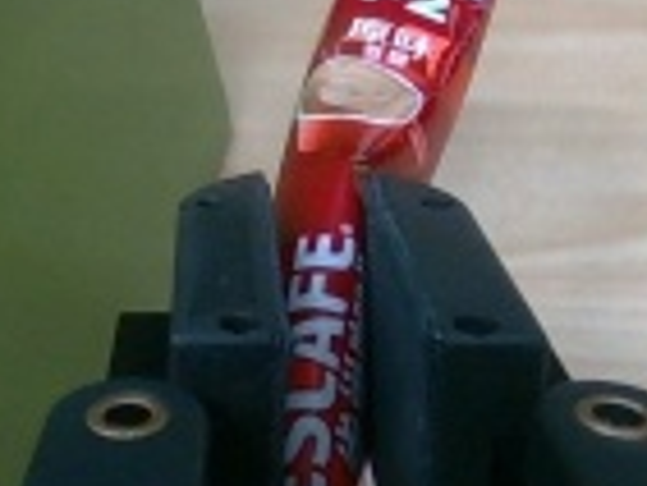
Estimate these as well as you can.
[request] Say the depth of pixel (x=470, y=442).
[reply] ~7.7 centimetres
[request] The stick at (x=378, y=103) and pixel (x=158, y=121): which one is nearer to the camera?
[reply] The stick at (x=378, y=103)
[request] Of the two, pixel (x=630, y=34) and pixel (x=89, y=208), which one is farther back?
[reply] Pixel (x=630, y=34)
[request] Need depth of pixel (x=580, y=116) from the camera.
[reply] ~22.0 centimetres
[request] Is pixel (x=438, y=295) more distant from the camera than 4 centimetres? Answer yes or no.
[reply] Yes
